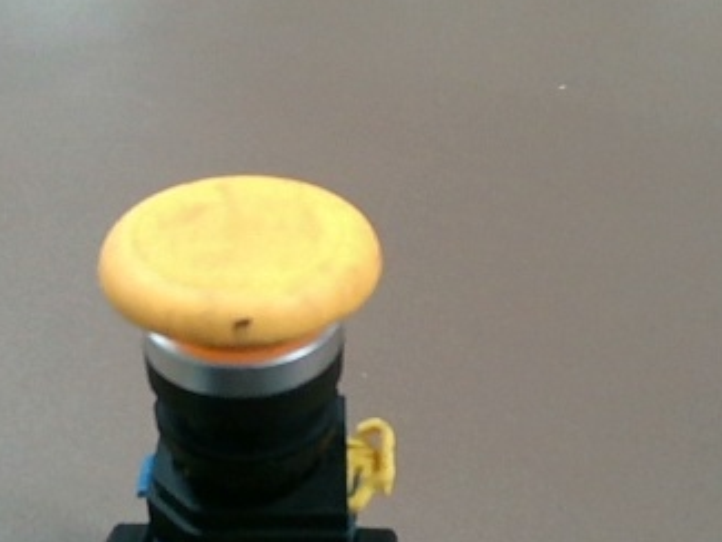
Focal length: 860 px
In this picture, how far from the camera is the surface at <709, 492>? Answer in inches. About 7.7 inches
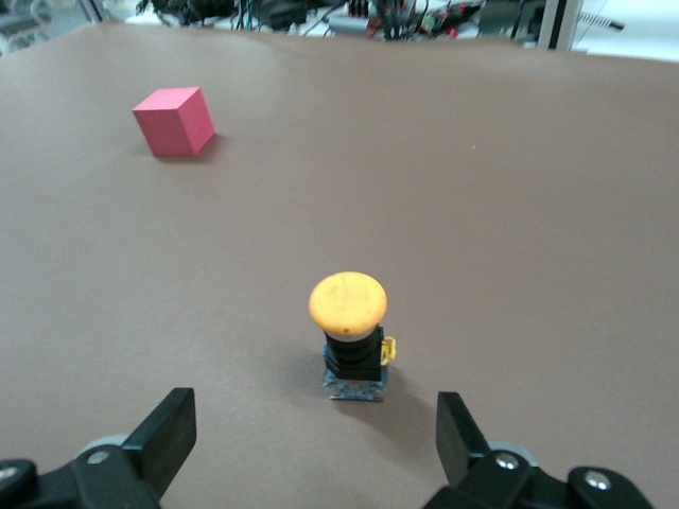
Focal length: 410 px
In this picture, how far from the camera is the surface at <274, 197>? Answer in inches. About 15.9 inches
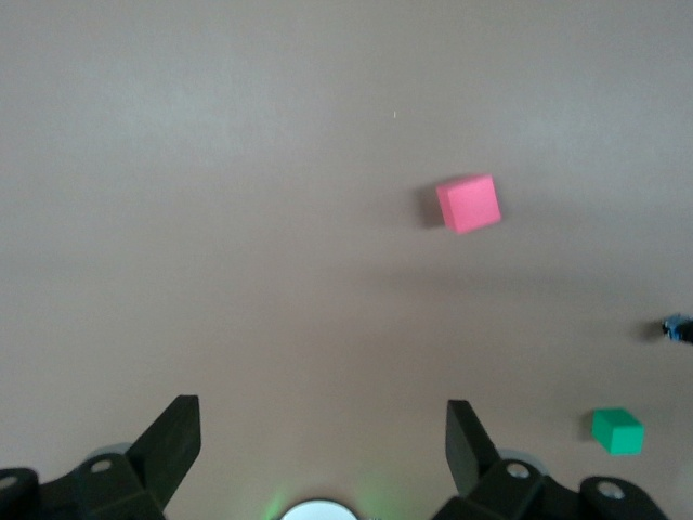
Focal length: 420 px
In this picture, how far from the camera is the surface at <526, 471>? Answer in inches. About 4.0 inches
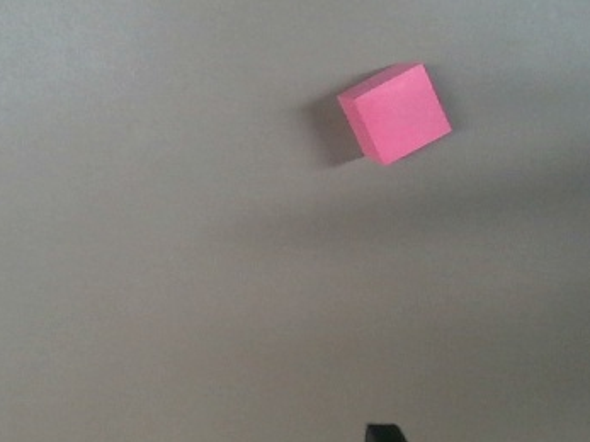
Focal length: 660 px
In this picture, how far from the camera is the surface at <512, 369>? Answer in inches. About 25.9 inches
